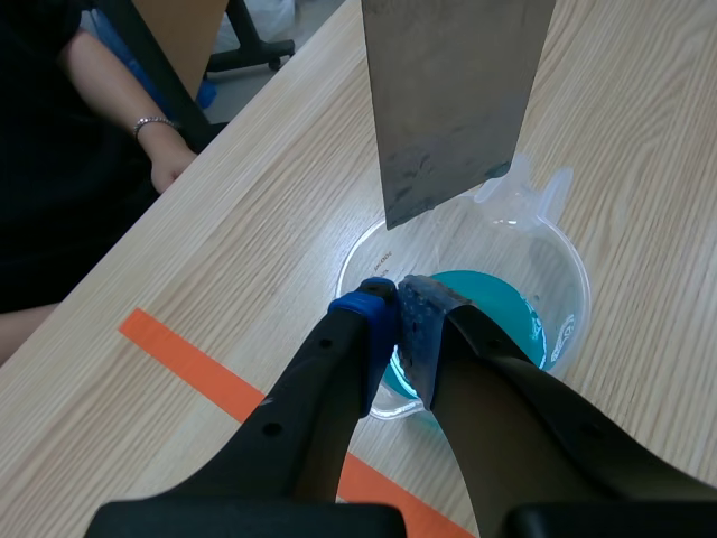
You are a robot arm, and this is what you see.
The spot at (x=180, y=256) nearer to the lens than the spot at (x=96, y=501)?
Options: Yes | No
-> No
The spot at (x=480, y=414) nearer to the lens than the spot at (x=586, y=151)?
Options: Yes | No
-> Yes
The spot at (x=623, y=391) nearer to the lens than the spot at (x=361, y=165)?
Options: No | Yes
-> Yes
